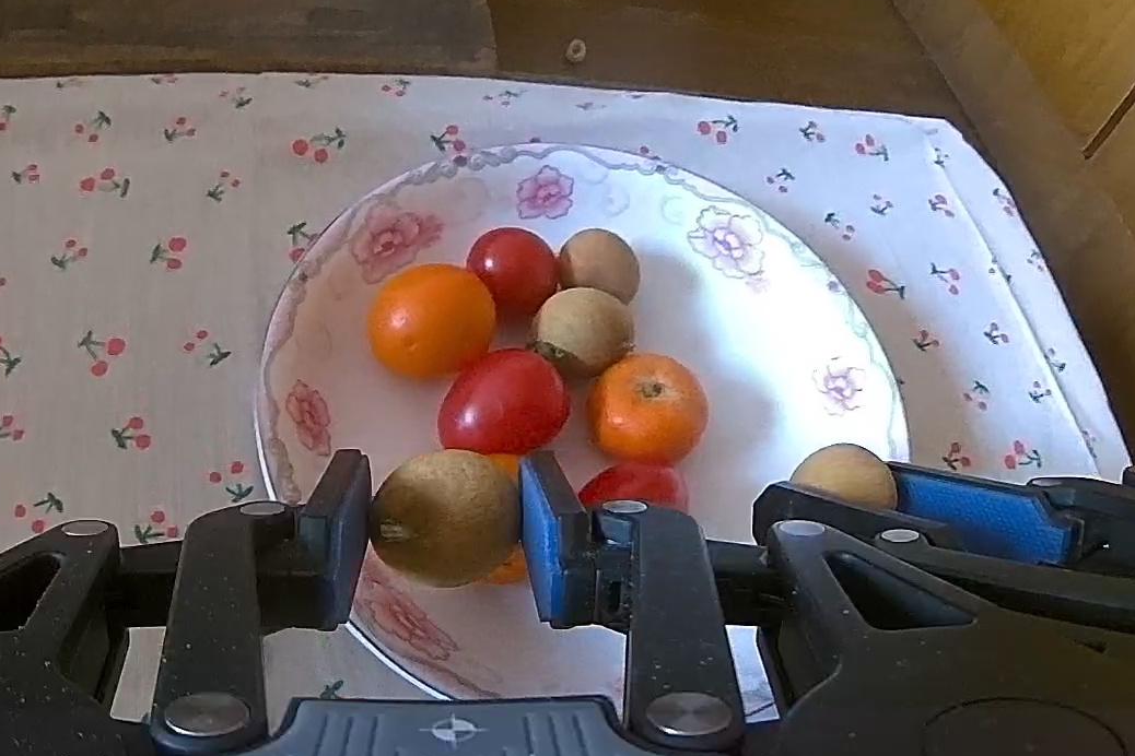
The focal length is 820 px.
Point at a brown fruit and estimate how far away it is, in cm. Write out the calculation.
Position in the image: (444, 516)
Edge pixels: (445, 450), (445, 587)
Apparent size = 587 - 450 = 137 px
Real size: about 2.5 cm
Distance from the camera = focal length * real size / apparent size = 820 * 2.5 / 137 = 15.0 cm
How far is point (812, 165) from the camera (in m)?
0.328
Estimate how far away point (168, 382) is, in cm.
23.8
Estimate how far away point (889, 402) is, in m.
0.222
